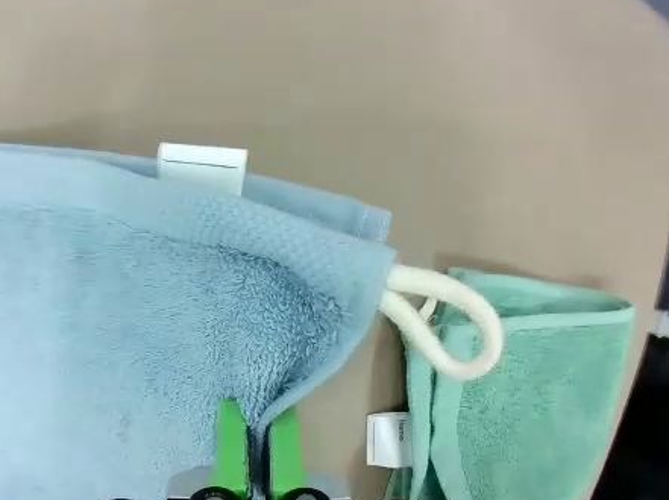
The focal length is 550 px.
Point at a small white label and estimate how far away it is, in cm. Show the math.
Pixel: (389, 428)
Edges: (367, 440), (410, 440)
Size in the image = 410 - 367 = 43 px
Real size ≈ 2.3 cm
Distance from the camera = focal length × real size / size in the image = 550 × 2.3 / 43 = 29.4 cm
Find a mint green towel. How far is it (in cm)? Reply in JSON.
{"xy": [510, 443], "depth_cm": 30.4}
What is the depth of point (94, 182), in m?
0.19
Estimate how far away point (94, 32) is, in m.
0.20
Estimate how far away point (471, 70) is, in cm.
25.8
